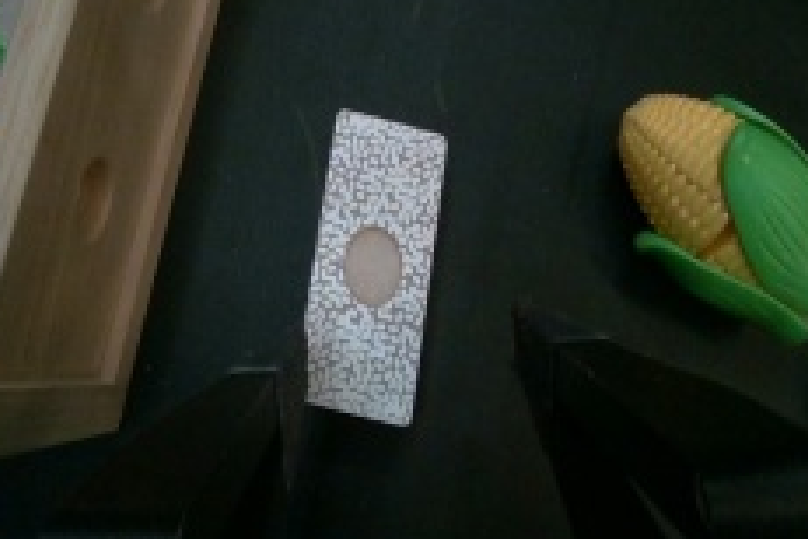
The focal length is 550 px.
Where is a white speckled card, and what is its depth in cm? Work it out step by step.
Pixel: (372, 267)
Endpoints: (317, 260), (427, 275)
Apparent size = sqrt((427 - 317)^2 + (275 - 260)^2) = 111 px
Physical size: about 3.6 cm
Distance = focal length * physical size / apparent size = 550 * 3.6 / 111 = 17.8 cm
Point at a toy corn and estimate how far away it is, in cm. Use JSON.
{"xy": [739, 204], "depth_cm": 16.5}
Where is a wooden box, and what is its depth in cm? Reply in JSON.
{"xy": [110, 120], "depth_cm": 15.0}
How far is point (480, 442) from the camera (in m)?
0.20
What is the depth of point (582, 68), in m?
0.21
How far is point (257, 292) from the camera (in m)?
0.20
